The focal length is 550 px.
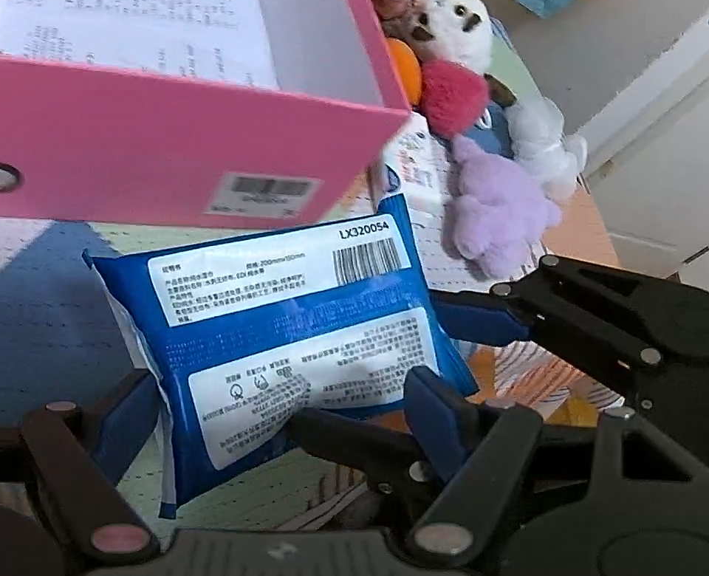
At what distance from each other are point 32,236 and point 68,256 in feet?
0.069

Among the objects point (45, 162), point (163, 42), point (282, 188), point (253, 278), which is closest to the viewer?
point (253, 278)

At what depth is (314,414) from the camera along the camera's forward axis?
165 mm

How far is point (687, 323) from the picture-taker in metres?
0.176

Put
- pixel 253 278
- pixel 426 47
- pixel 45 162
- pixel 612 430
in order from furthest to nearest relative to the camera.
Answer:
pixel 426 47, pixel 45 162, pixel 253 278, pixel 612 430

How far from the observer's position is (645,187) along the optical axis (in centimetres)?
113.6

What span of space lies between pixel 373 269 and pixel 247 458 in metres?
0.078

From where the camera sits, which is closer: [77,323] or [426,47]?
[77,323]

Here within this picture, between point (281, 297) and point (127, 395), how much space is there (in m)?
0.067

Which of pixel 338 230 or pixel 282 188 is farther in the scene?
pixel 282 188

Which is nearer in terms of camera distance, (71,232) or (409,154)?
(71,232)

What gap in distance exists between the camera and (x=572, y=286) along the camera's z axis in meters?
0.202

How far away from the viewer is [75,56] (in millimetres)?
280

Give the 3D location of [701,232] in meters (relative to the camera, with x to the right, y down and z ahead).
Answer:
(1.061, -0.143, 1.427)

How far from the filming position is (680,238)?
1.438 meters

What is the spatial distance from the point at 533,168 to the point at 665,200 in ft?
3.318

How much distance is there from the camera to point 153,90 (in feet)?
0.585

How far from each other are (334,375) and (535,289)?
0.083 meters

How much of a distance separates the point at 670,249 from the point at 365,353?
1.650m

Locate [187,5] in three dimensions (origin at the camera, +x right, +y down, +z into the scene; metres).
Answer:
(-0.115, -0.201, 0.343)

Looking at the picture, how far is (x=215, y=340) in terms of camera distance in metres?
0.163

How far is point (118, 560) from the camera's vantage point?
5.4cm

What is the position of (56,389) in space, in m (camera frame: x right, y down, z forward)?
(-0.129, 0.047, 0.213)
